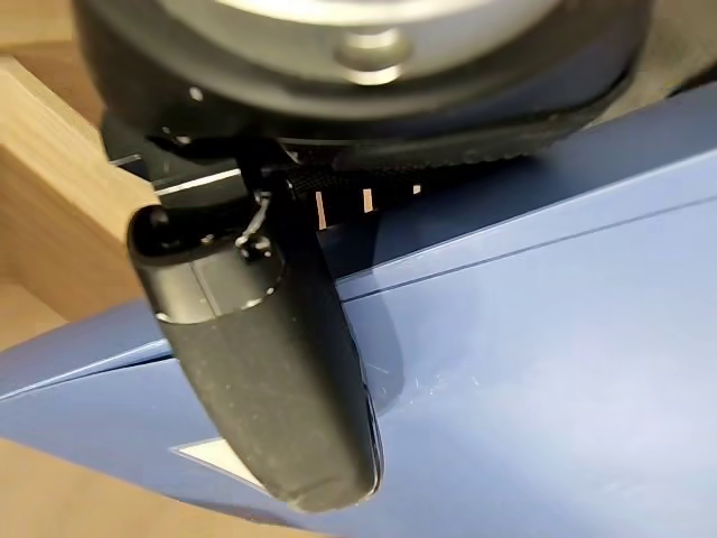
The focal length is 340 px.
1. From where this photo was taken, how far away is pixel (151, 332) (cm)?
I'd estimate 11.2 centimeters.
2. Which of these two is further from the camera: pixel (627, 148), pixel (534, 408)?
Pixel (534, 408), it's more distant.
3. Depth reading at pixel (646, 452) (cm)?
Close to 13.2 centimeters.
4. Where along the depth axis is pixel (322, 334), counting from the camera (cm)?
Somewhere near 6.9 centimeters.
